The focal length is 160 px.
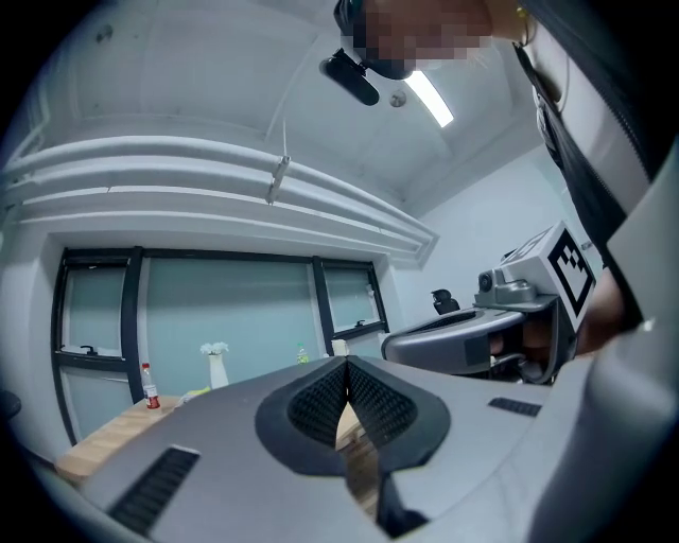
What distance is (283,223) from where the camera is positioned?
129.8cm

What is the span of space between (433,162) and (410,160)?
0.46 m

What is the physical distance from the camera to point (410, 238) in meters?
2.10

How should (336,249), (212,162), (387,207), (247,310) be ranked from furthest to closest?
(336,249)
(387,207)
(247,310)
(212,162)

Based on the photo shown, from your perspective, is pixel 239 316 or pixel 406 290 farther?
pixel 406 290

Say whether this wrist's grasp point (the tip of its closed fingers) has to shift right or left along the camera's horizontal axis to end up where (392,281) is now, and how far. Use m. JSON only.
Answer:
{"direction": "right", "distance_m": 0.620}

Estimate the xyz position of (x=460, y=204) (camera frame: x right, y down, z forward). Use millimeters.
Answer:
(1726, -1030, 1870)

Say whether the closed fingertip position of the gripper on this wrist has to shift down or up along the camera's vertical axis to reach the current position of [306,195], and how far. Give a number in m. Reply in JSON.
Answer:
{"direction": "up", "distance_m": 0.643}

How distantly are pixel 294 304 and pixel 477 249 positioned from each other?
2.33m

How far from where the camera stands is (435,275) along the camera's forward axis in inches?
86.15

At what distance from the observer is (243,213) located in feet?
3.50

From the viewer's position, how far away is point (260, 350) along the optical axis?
114.7 centimetres

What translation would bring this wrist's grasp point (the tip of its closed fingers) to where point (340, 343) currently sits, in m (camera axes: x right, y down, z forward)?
(-0.008, 0.395, 0.917)

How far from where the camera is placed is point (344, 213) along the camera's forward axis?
1396 millimetres

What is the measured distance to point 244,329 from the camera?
1.13m

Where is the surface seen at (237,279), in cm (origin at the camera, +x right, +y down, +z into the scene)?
(-85.5, 2.9, 120.5)

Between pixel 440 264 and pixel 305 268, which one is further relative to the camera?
pixel 440 264

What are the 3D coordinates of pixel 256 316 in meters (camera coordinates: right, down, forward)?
(-0.687, 0.333, 1.214)

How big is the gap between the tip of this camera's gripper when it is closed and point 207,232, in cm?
126.2

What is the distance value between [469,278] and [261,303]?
2.46 meters

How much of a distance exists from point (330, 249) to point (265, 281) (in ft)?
2.31

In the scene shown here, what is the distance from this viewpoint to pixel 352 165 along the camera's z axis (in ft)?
6.62

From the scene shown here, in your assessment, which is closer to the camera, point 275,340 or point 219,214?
point 219,214

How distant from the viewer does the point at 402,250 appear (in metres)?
2.26

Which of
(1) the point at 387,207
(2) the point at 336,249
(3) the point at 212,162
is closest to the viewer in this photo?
(3) the point at 212,162

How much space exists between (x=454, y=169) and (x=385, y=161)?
1081mm

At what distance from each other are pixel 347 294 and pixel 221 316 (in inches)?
49.63
